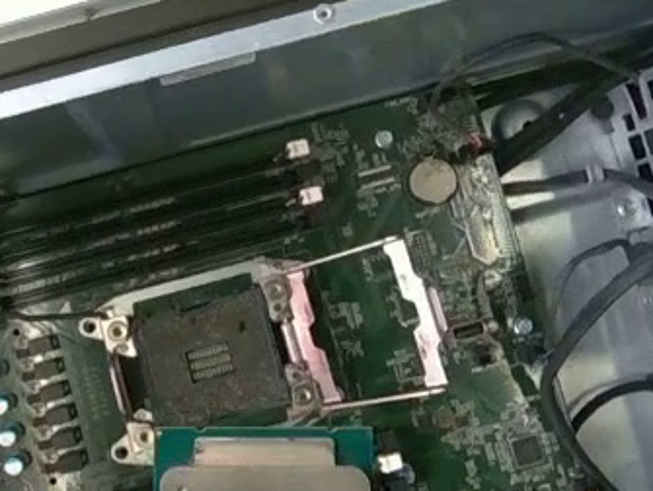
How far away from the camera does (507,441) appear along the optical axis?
346 millimetres

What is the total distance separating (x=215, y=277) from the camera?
333mm

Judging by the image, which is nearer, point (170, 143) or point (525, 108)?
point (170, 143)

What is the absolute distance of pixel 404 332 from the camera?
34.3 centimetres

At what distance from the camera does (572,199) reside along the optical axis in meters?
0.371

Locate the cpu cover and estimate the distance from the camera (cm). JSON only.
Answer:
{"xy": [379, 322], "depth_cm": 34.2}

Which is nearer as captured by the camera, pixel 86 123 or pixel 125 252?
pixel 86 123

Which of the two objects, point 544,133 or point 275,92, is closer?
point 275,92

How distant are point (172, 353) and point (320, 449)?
0.175m

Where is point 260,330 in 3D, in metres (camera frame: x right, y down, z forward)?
(-0.029, 0.036, 0.332)

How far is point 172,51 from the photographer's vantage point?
0.190m

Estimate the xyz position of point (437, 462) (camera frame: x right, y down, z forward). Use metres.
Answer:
(0.046, 0.093, 0.342)

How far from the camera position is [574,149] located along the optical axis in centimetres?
37.6

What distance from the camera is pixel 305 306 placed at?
1.074 ft

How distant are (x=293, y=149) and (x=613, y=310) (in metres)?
0.164

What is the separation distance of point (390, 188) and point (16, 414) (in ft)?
0.624

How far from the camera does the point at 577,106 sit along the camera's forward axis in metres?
0.363

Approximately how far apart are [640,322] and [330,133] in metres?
0.164
